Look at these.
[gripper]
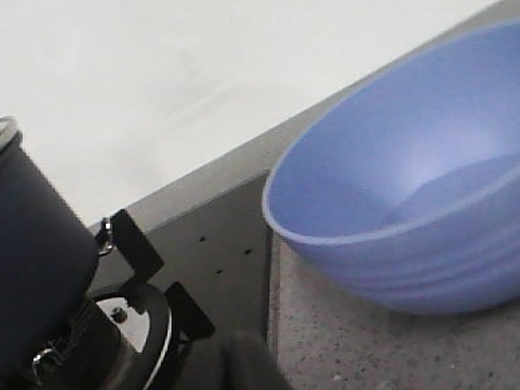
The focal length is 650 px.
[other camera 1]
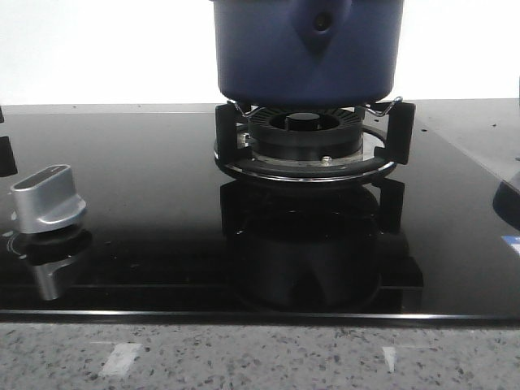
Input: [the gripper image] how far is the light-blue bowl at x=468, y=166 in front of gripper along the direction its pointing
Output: 21.8 cm
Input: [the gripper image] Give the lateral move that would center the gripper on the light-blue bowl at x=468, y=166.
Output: right by 12.2 cm
